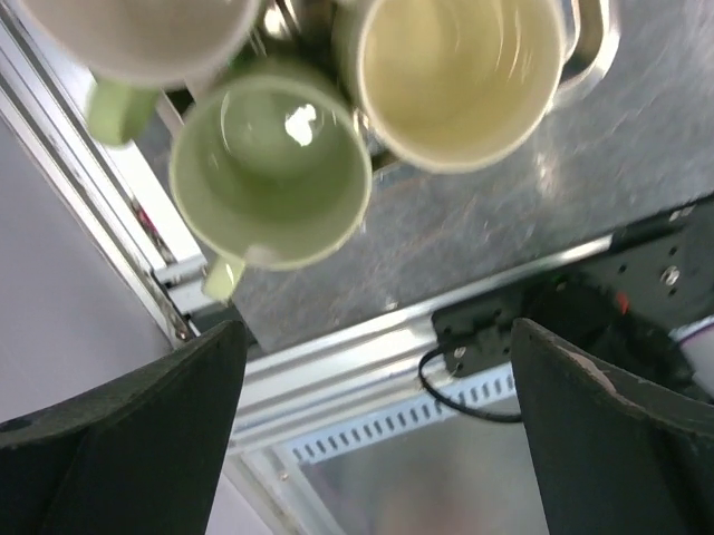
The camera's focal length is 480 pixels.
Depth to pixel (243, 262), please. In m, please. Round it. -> 0.23 metres
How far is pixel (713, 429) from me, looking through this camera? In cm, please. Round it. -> 7 centimetres
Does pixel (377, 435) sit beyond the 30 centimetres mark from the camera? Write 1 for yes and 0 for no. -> 1
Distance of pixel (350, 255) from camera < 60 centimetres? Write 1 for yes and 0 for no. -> 1
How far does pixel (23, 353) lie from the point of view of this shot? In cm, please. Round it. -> 27 centimetres
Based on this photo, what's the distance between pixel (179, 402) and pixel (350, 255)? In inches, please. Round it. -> 10 inches
